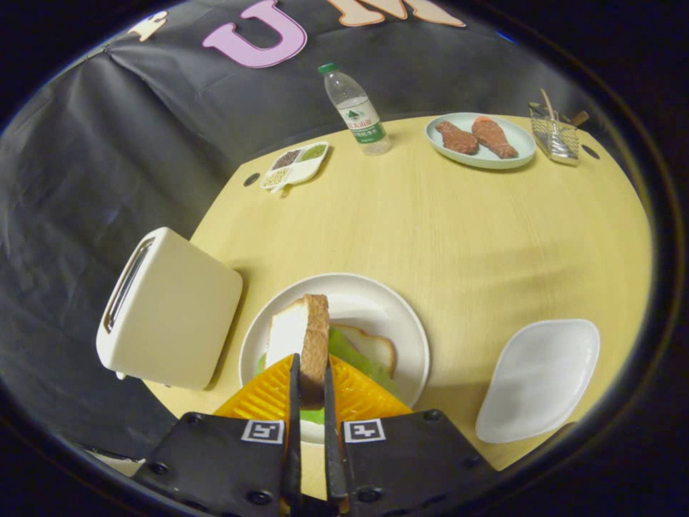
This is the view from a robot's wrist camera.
### What's the depth to the spot at pixel (313,347) (cm)?
12.9

### Between the spot at pixel (501,268) and the spot at pixel (313,347), what's the distance (cm)?
21.6

### The spot at pixel (165,123) is how far from the camera (cm)?
55.0

